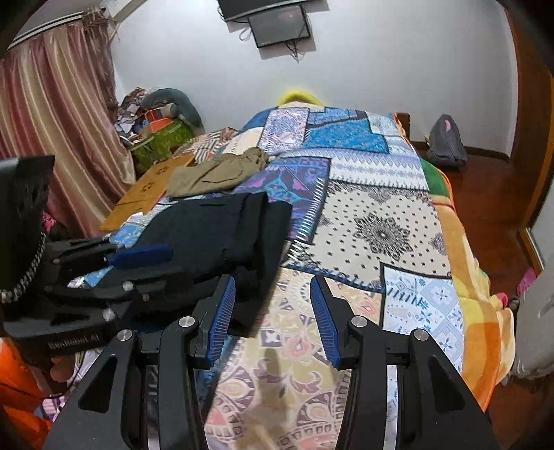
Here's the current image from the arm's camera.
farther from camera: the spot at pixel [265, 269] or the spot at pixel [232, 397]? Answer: the spot at pixel [265, 269]
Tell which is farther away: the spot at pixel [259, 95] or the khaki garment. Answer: the spot at pixel [259, 95]
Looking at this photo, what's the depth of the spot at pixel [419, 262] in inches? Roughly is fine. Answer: roughly 10 inches
